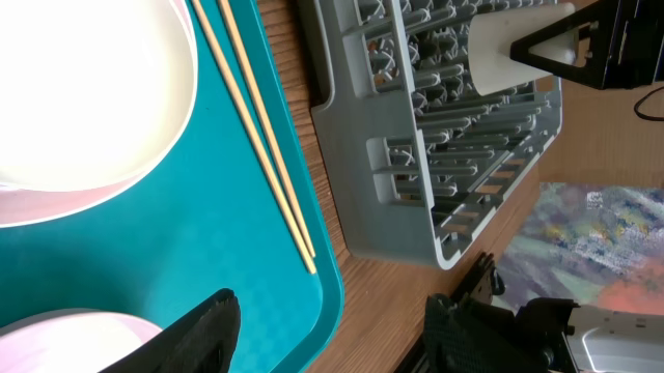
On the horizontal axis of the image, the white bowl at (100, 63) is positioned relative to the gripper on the left.
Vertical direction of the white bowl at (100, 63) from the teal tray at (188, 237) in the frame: up
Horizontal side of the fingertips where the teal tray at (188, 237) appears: left
